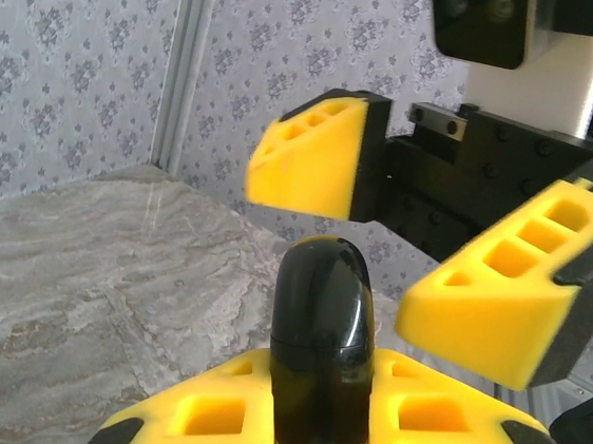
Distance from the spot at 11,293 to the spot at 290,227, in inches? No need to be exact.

18 in

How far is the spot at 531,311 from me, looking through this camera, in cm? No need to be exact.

9 cm

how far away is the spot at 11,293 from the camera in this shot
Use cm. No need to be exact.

45 cm

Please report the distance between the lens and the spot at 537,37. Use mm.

130 mm

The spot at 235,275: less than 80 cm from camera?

Yes

